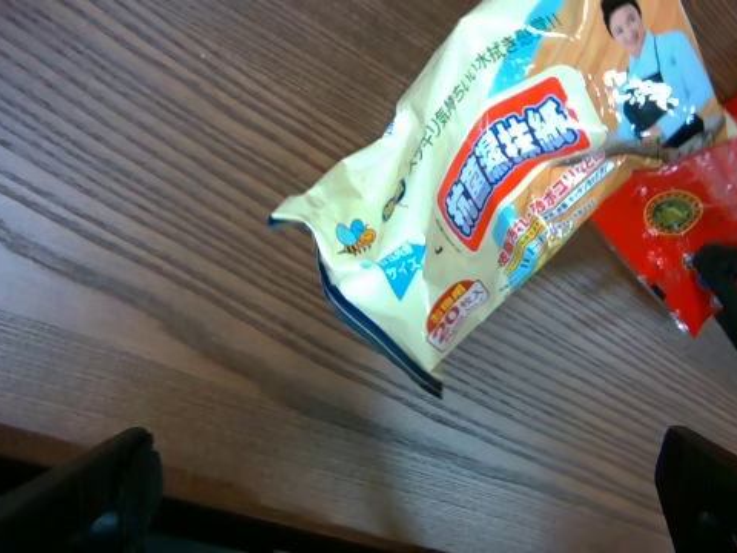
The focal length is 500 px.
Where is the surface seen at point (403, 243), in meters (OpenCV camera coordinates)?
(0.015, -0.014, 0.206)

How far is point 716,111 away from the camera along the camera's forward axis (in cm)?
21.0

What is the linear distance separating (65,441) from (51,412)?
0.019 m

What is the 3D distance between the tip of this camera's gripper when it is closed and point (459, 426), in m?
0.237

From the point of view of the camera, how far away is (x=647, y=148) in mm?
220

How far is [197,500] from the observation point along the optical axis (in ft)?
0.999

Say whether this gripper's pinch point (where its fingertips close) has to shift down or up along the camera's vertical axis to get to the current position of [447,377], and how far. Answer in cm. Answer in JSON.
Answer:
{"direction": "down", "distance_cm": 2.7}

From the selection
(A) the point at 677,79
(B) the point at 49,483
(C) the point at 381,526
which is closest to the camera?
(B) the point at 49,483

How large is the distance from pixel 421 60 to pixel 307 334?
149 millimetres

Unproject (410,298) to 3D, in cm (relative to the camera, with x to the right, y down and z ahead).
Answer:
(1.9, 1.0, 22.0)

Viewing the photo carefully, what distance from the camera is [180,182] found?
0.231 m

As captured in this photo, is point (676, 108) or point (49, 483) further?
point (676, 108)

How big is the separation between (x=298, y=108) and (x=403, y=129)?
0.174 feet

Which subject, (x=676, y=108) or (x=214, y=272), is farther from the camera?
(x=214, y=272)

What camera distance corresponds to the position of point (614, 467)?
1.186ft

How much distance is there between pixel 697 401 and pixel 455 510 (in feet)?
0.649

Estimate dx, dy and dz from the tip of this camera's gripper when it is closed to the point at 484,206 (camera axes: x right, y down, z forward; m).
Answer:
(0.048, -0.067, 0.139)

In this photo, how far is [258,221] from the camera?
244 millimetres

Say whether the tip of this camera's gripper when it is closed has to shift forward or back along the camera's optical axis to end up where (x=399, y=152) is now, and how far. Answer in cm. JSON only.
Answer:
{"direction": "forward", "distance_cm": 11.0}

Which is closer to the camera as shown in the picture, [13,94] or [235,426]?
[13,94]

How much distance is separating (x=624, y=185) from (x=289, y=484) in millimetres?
262

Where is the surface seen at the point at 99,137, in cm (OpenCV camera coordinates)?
(-11.3, -5.9, 21.9)

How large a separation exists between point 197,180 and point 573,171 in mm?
177

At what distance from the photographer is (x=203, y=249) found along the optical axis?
245 millimetres

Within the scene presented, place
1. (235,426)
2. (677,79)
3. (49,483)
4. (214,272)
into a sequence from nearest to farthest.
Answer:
1. (49,483)
2. (677,79)
3. (214,272)
4. (235,426)

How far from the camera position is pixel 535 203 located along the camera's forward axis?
24.2cm

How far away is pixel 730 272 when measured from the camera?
9.67 inches
